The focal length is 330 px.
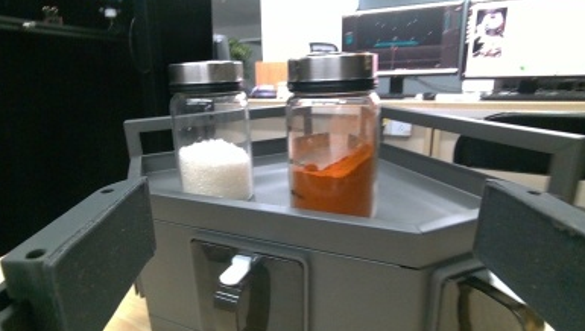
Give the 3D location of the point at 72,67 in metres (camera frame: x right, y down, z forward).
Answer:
(-0.913, -0.407, 1.340)

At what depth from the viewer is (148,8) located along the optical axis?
1462 mm

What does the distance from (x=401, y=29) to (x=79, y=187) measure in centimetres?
176.3

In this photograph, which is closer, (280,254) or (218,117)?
(280,254)

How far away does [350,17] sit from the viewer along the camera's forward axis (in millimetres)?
1865

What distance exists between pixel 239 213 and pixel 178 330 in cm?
11.2

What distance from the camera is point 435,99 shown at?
158.4 centimetres

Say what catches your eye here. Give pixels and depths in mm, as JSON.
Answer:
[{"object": "orange jar", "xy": [333, 135], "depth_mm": 207}, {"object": "white jar", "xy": [215, 129], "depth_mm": 253}]

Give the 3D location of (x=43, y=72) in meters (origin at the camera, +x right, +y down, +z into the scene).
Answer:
(-0.958, -0.360, 1.238)

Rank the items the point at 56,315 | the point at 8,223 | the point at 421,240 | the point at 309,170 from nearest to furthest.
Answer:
the point at 56,315, the point at 421,240, the point at 309,170, the point at 8,223

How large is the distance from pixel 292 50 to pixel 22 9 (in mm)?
2892

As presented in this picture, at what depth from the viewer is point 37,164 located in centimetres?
124.2

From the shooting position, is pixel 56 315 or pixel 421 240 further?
pixel 421 240

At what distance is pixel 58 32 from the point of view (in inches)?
49.87

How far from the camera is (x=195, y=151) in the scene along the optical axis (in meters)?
0.255

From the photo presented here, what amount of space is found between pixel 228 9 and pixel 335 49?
192.6 centimetres

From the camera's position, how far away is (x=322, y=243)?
17.8cm

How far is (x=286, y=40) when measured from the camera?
3780 millimetres
